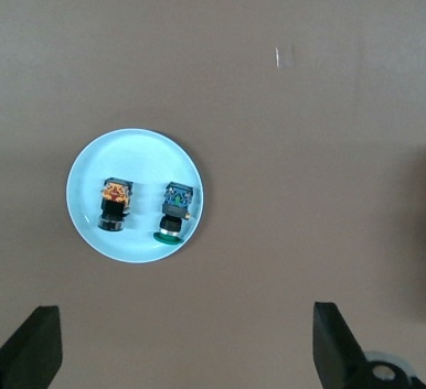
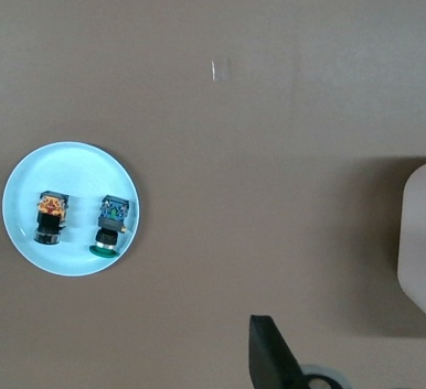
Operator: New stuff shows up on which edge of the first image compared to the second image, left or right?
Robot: left
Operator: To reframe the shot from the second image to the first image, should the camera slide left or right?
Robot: left
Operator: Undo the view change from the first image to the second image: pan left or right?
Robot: left
